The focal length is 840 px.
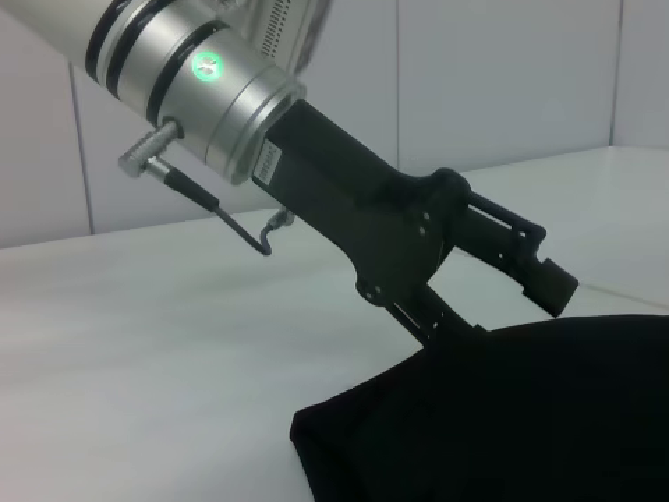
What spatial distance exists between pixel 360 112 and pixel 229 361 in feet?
1.825

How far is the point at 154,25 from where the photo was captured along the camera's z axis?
0.376 metres

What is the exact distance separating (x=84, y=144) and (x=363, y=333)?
0.410 m

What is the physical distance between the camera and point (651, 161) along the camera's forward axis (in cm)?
112.3

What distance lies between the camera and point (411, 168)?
1.067 m

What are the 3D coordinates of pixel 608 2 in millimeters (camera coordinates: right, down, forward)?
(381, -346, 1185)

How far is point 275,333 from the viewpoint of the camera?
1.774 ft

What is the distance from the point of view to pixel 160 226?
0.855 m

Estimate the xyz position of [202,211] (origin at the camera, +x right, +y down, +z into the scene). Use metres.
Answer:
(-0.139, -0.042, 0.896)

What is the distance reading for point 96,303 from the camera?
24.33 inches

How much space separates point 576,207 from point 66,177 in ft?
1.666

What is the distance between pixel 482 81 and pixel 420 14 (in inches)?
5.35

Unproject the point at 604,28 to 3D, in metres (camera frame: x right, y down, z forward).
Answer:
(0.378, -0.312, 1.193)

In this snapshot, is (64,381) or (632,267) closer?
(64,381)

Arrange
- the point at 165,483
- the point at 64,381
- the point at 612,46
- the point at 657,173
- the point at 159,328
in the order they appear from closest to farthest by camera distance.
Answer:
the point at 165,483 → the point at 64,381 → the point at 159,328 → the point at 657,173 → the point at 612,46

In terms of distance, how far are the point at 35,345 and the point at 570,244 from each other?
1.437 feet

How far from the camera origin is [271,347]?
20.35 inches

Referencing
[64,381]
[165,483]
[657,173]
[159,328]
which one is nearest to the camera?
[165,483]

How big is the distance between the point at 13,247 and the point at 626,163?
2.510 feet

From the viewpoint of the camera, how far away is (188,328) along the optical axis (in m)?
0.561

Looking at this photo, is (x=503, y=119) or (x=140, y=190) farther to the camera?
(x=503, y=119)

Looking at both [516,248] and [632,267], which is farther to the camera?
[632,267]

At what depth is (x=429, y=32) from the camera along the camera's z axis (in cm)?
102.8
